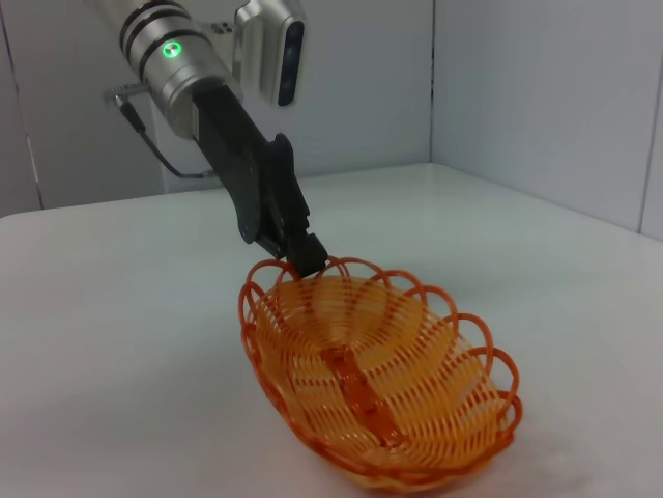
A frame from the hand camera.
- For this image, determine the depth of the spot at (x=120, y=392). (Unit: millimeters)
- The depth of the spot at (x=120, y=392) is 372 millimeters.
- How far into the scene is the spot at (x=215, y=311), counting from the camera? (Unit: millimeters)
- From the viewpoint of this photo, the spot at (x=215, y=311) is 472 millimeters away.
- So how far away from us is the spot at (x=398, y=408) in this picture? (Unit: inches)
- Seen from the camera, the spot at (x=398, y=408) lies at a depth of 13.1 inches.
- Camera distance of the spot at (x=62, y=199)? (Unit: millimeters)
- Looking through the camera, the spot at (x=62, y=199) is about 991 millimeters away.
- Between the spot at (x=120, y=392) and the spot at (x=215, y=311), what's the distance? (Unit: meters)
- The actual distance between the spot at (x=120, y=392) and the spot at (x=215, y=311) is close to 0.112 meters.
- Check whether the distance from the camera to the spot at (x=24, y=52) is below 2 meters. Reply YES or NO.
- YES.
